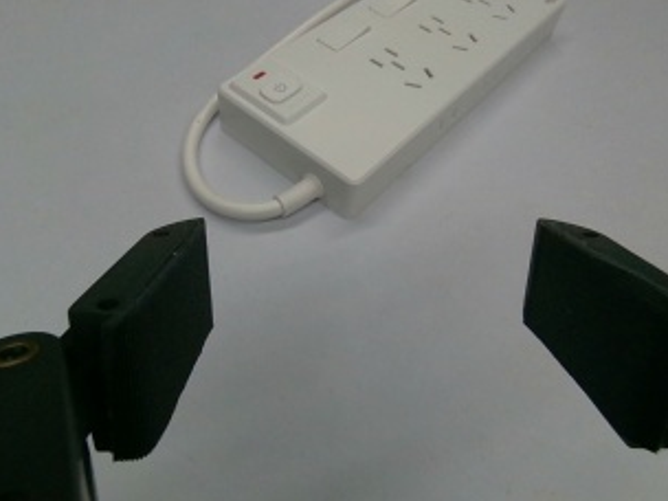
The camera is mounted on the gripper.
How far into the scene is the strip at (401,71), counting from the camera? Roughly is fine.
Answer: 0.24 metres.
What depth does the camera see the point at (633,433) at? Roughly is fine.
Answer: 0.08 metres.
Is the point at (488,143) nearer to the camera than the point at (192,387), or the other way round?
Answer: The point at (192,387).
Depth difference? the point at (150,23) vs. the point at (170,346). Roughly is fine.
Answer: 0.20 metres.
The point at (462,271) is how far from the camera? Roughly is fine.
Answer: 0.21 metres.
